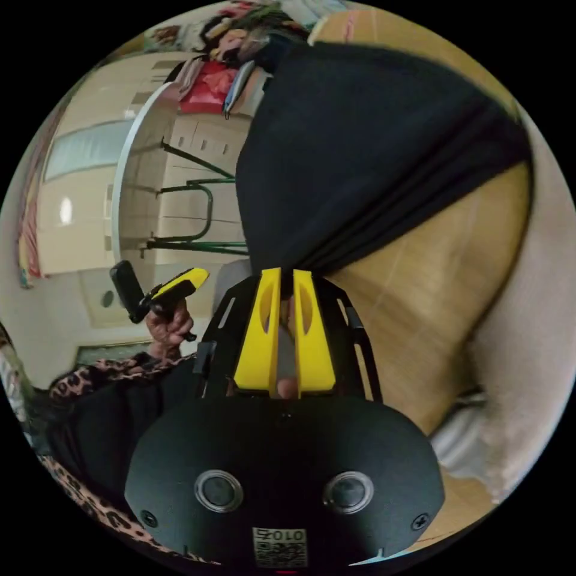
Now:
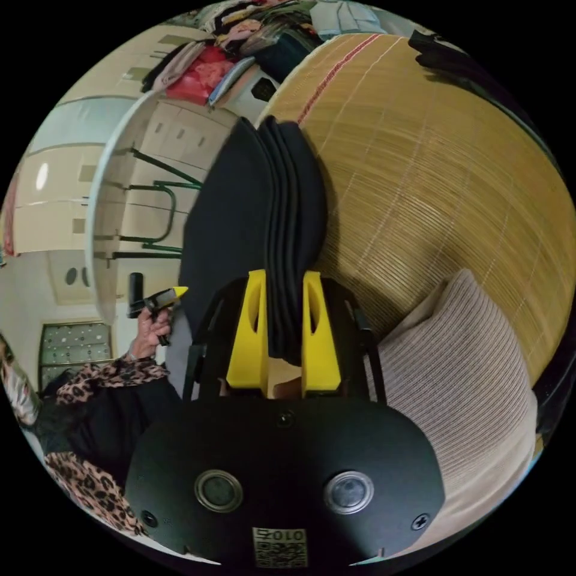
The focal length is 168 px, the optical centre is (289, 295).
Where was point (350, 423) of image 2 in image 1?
on the gripper
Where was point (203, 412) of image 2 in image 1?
on the gripper
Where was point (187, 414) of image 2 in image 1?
on the gripper
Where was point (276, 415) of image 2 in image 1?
on the gripper
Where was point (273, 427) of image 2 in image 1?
on the gripper
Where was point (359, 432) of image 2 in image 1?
on the gripper
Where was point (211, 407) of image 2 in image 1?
on the gripper
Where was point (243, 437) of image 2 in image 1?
on the gripper
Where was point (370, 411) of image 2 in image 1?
on the gripper
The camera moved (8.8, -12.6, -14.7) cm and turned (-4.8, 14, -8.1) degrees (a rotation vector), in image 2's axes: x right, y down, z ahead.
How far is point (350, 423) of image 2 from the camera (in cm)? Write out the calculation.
Same point in image 1: it moves with the camera, so can't triangulate
Depth by eye ≈ 4.3 cm
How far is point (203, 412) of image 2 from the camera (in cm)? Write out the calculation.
Same point in image 1: it moves with the camera, so can't triangulate
Depth by eye ≈ 4.5 cm
